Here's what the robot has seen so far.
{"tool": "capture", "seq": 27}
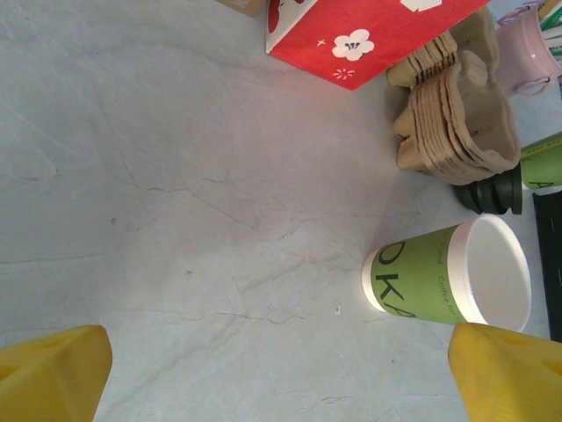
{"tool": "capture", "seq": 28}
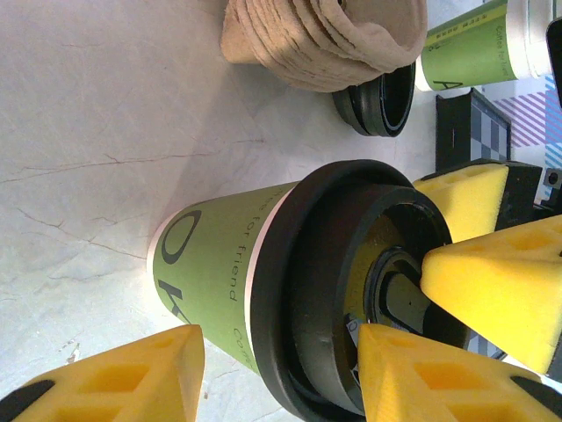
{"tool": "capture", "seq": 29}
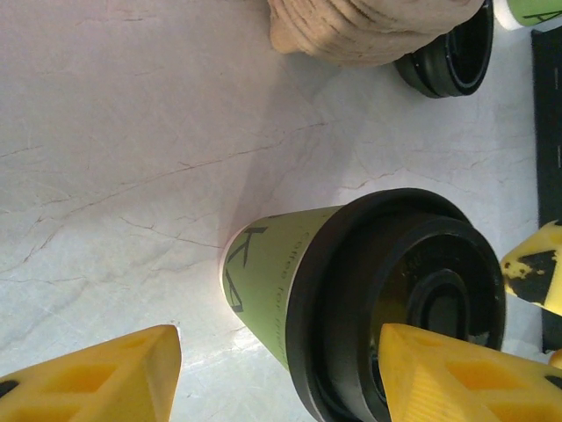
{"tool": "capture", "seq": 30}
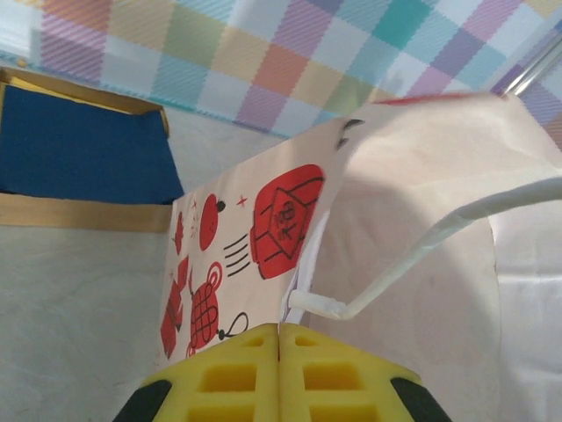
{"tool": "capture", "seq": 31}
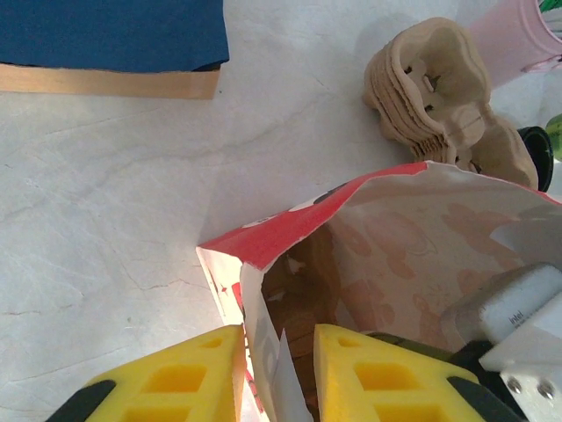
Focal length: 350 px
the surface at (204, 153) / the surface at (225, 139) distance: 26mm
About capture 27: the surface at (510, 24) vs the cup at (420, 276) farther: The surface at (510, 24)
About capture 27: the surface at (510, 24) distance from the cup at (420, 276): 374mm
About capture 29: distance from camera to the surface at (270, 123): 216mm
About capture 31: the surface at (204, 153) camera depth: 341mm
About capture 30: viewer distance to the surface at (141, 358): 348mm
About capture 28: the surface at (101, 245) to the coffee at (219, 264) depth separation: 46mm
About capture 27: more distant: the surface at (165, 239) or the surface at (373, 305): The surface at (373, 305)
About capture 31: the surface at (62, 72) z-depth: 267mm
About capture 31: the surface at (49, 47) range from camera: 268mm
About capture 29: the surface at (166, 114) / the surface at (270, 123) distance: 63mm
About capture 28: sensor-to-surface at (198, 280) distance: 127mm
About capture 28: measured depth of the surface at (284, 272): 93mm
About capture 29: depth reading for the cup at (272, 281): 123mm
